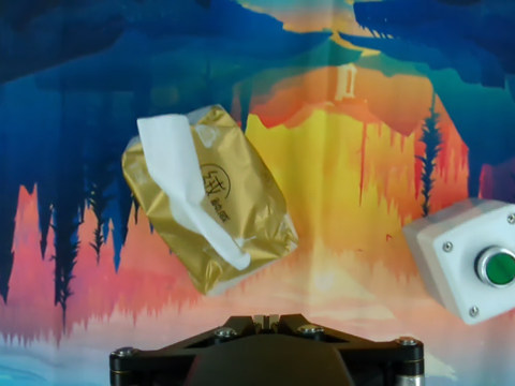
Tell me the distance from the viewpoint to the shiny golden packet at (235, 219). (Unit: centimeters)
It's about 36 cm away.
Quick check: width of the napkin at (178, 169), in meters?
Roughly 0.10 m.
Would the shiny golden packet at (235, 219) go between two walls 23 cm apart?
Yes
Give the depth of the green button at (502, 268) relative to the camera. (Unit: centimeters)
35 cm, roughly.
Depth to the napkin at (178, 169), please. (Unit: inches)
The camera is 13 in from the napkin at (178, 169).
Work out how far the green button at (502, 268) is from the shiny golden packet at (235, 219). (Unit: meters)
About 0.19 m apart.
